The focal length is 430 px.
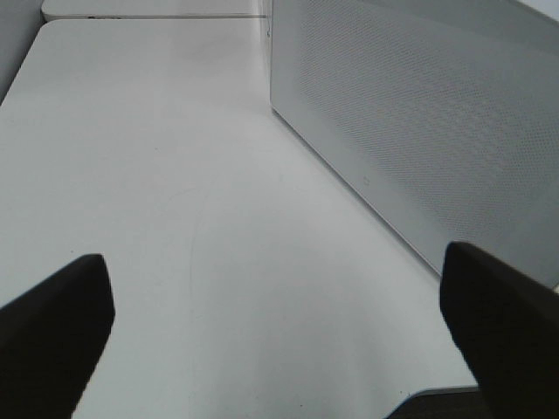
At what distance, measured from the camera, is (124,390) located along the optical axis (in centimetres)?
34.1

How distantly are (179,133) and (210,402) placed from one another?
31.2cm

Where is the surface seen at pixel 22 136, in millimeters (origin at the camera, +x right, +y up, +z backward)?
(-305, 64, -520)

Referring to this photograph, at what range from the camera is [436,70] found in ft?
1.021

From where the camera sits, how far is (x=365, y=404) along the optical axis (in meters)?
0.339

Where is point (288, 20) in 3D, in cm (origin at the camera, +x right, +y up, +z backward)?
(1.1, 17.5, -44.6)

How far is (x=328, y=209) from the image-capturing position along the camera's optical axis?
462mm

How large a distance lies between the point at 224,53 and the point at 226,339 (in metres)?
0.432

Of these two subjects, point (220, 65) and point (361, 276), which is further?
point (220, 65)

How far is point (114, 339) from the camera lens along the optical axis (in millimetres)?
367

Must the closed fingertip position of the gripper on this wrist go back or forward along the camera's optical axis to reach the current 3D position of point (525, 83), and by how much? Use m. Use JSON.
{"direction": "forward", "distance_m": 0.139}

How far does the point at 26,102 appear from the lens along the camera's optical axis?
1.838 ft

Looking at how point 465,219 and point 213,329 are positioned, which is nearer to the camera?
point 465,219

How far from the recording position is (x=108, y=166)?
19.43 inches

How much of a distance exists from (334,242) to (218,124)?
21.8 cm

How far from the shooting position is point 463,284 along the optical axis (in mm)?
111

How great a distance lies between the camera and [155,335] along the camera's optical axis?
36.9 centimetres

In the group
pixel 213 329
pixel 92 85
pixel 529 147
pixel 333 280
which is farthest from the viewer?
pixel 92 85

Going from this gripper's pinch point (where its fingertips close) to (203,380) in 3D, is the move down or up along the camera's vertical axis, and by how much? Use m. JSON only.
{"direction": "down", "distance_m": 0.120}

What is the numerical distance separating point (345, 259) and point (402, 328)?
8.0 cm

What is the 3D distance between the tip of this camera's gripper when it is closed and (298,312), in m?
0.277

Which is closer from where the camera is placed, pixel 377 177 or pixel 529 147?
pixel 529 147

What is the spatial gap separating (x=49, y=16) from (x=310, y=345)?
2.147 feet

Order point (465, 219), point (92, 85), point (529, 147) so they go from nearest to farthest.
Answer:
point (529, 147), point (465, 219), point (92, 85)

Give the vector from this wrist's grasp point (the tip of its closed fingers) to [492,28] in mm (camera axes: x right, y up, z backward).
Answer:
(130, 130, -142)

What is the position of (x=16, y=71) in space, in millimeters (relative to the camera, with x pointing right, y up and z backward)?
(-369, 168, -614)

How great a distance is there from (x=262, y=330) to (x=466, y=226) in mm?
191
